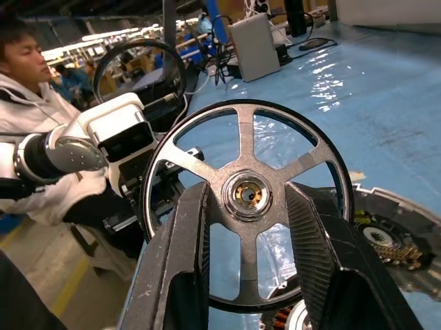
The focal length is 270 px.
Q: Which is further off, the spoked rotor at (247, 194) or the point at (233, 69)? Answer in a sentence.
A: The point at (233, 69) sits farther back.
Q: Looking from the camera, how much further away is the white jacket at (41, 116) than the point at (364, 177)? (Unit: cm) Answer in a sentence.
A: The white jacket at (41, 116) sits 57.2 centimetres further back.
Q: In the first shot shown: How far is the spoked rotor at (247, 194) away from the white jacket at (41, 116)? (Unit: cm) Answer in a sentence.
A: That's roughly 101.0 centimetres.
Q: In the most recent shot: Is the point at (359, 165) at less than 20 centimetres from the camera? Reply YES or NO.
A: NO
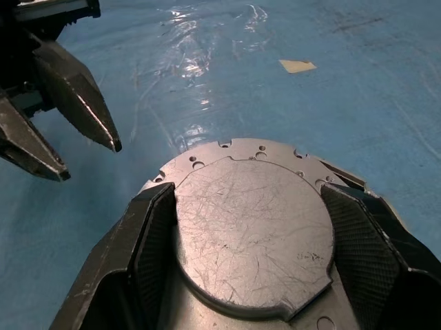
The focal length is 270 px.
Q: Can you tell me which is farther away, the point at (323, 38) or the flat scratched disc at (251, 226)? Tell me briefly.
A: The point at (323, 38), by depth.
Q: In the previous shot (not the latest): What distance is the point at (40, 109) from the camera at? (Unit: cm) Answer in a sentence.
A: It's roughly 89.9 centimetres from the lens.
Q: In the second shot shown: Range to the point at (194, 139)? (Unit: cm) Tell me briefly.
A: Somewhere near 19.8 centimetres.
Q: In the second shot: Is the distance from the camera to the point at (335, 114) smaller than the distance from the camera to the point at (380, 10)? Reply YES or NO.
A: YES
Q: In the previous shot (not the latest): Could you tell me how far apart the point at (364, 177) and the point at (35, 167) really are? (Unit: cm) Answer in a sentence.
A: It's about 37.4 centimetres.
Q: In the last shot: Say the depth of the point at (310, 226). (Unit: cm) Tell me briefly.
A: 8.8 centimetres from the camera.
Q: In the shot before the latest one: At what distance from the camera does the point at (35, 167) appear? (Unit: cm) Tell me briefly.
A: Approximately 29.2 centimetres.
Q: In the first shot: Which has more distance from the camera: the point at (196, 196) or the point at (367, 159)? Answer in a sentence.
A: I think the point at (367, 159).
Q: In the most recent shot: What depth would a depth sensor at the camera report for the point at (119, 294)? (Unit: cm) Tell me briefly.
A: Somewhere near 6.1 centimetres.
